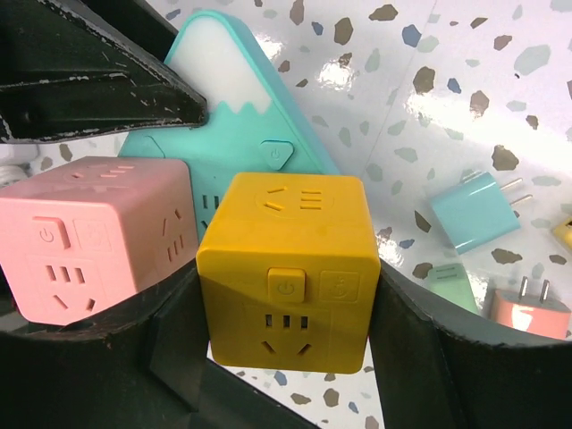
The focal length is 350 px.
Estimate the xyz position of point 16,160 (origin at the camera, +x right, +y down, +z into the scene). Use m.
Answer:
(-0.303, -0.065, 0.381)

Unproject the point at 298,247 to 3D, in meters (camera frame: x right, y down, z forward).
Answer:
(0.002, 0.008, 0.110)

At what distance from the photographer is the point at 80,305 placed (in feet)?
0.46

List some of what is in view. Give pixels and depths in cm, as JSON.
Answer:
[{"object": "pink cube socket", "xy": [94, 232], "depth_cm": 12.6}, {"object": "teal block", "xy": [223, 116], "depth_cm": 16.1}, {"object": "yellow cube socket", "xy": [290, 268], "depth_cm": 10.9}]

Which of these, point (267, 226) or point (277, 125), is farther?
point (277, 125)

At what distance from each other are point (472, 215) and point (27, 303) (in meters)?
0.24

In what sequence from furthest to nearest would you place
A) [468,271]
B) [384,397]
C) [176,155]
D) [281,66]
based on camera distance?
[281,66] > [468,271] > [176,155] > [384,397]

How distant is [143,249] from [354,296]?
8.3 cm

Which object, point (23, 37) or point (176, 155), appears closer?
point (23, 37)

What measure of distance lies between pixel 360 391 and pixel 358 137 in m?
0.22

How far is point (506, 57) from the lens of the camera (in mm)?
230

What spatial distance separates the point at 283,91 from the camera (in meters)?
0.17

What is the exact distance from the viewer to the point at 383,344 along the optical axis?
11.4 centimetres

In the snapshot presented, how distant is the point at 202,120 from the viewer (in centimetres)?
15.9

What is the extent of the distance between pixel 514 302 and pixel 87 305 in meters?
0.25

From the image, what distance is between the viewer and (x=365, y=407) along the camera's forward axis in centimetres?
30.7

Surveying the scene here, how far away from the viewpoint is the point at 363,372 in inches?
11.89

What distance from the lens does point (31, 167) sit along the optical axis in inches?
15.76
